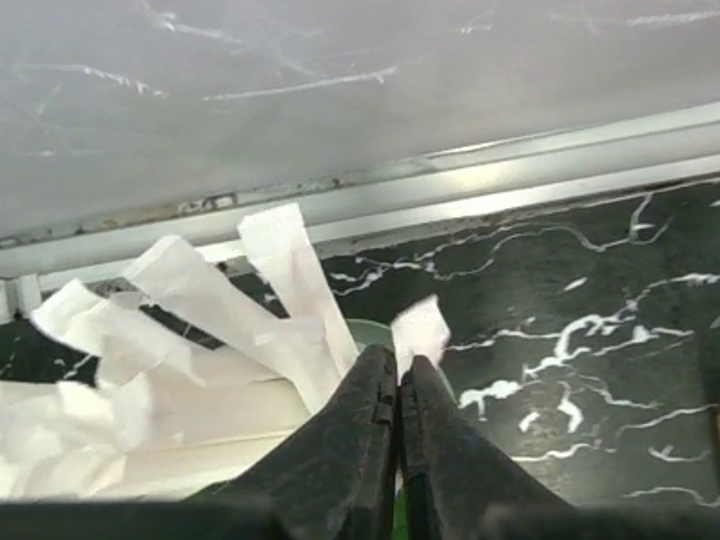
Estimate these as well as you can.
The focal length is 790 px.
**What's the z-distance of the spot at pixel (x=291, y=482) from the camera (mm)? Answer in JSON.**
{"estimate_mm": 86}

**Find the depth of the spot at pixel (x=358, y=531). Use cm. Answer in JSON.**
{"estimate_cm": 7.3}

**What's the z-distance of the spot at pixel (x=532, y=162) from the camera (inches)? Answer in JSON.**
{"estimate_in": 15.4}

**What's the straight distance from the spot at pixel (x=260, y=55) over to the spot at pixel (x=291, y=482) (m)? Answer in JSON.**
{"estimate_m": 0.144}

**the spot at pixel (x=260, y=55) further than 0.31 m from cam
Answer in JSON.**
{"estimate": false}

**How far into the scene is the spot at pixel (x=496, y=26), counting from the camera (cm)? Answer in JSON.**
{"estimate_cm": 21.5}

